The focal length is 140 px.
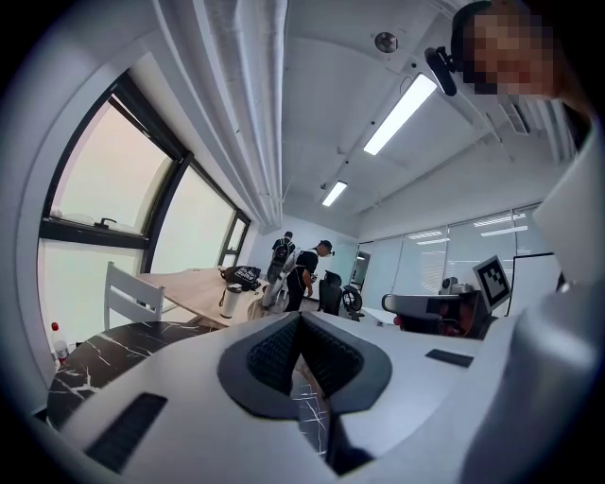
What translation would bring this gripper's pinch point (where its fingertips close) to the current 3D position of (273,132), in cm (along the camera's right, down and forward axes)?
(-20.2, -87.6, 80.4)

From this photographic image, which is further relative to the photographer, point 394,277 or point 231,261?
point 231,261

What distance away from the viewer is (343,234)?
466.8 centimetres

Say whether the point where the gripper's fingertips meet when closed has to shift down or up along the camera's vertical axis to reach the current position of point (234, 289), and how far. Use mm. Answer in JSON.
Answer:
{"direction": "down", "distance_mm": 198}

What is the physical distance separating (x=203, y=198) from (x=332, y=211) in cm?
390.7

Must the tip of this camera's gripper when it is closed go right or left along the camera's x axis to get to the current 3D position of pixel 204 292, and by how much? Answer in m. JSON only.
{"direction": "left", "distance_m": 0.685}

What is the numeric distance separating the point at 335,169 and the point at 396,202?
178.8 centimetres

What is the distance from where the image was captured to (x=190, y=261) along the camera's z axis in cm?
163.3

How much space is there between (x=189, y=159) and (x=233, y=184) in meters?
0.618

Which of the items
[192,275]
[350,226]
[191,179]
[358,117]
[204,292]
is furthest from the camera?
[350,226]

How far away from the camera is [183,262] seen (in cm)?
148.8

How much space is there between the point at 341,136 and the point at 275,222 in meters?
2.789

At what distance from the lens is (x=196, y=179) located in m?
1.346

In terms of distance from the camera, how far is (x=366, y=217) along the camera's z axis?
14.750 ft

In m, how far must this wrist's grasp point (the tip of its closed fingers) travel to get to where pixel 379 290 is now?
3.743

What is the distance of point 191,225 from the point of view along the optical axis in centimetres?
150.6

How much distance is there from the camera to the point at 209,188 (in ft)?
5.438

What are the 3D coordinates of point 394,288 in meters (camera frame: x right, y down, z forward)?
(2.057, 1.016, 2.681)

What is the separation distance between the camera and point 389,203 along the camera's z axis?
341.8cm

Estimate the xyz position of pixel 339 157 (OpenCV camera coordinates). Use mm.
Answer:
(803, -1692, 2554)

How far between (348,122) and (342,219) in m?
3.223

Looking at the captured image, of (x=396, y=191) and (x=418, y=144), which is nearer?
(x=418, y=144)

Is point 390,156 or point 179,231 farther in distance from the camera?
point 390,156

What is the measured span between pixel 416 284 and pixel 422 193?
1869mm

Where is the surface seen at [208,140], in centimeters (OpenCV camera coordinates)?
(-73.7, -82.5, 89.7)

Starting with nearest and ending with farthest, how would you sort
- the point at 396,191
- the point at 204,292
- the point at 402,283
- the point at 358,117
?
1. the point at 204,292
2. the point at 358,117
3. the point at 402,283
4. the point at 396,191

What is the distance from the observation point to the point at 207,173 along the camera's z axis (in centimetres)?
143.1
